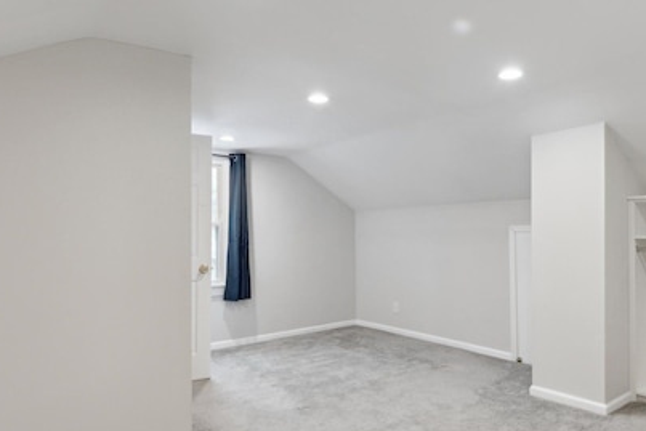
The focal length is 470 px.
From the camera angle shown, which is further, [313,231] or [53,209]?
[313,231]

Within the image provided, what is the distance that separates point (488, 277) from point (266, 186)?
2822 millimetres

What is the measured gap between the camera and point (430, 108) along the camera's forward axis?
11.9ft

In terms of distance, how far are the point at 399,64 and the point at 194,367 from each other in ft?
10.4

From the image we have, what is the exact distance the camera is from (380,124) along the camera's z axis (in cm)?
420

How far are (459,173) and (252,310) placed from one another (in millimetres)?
2886

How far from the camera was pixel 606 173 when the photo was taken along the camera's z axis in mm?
3078

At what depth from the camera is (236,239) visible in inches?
219

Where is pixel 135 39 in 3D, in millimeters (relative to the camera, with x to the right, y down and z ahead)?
(-962, -927, 2689)

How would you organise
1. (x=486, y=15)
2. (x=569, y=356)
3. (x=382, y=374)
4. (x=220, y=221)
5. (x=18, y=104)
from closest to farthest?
(x=486, y=15) < (x=18, y=104) < (x=569, y=356) < (x=382, y=374) < (x=220, y=221)

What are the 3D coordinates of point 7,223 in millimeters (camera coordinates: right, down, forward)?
(-1452, 42, 2457)

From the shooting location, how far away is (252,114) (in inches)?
162

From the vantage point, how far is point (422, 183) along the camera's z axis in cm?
507

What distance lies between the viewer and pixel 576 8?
1.99m

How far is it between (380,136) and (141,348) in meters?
2.82

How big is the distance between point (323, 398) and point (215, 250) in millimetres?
2617

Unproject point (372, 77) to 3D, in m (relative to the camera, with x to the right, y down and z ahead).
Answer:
(0.34, -0.89, 3.08)

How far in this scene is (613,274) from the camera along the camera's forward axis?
312 centimetres

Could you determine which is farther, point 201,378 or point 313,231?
point 313,231

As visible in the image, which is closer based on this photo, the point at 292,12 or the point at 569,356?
the point at 292,12

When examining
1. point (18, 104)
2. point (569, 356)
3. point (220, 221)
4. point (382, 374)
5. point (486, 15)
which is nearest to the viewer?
point (486, 15)

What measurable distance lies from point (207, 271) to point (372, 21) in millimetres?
2973

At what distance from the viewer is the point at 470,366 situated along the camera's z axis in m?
4.35
